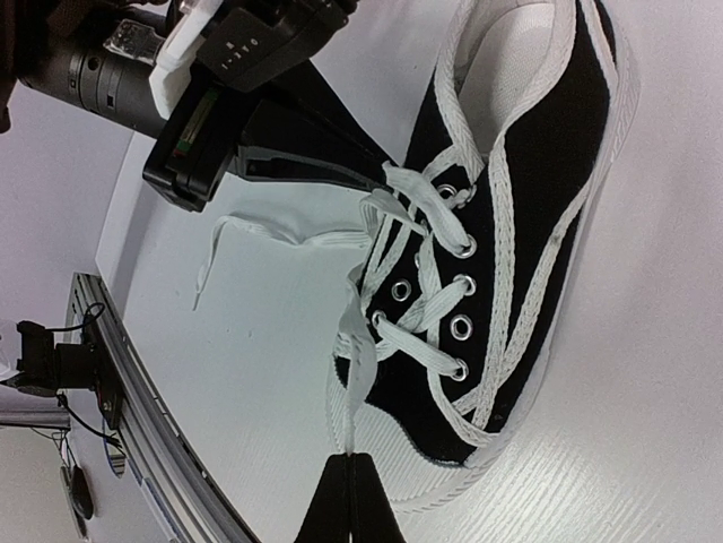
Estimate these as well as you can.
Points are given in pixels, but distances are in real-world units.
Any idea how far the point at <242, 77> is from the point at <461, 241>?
Just about 7.9 cm.
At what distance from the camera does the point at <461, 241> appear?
Looks like 11.4 cm.
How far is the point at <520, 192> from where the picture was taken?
Approximately 10.5 cm.
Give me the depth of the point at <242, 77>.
I'd say 9.5 cm.
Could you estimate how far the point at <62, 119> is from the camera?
Approximately 43.8 cm.
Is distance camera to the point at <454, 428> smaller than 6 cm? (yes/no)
no
